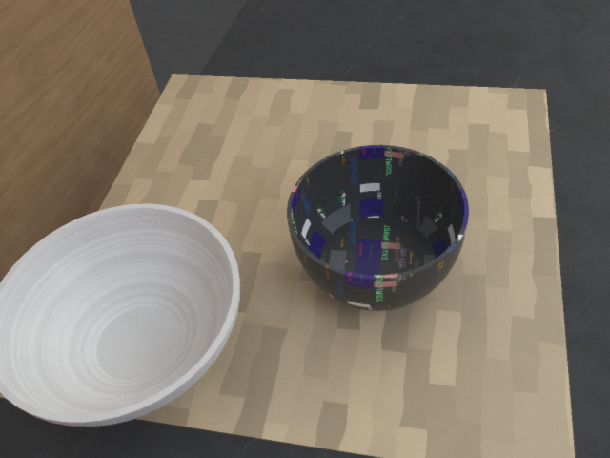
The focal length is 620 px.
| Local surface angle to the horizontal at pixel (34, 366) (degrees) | 47 |
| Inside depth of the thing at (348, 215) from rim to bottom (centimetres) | 6.3 |
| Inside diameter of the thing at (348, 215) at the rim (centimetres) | 12.5 |
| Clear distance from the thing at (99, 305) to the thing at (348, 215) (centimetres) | 4.3 |
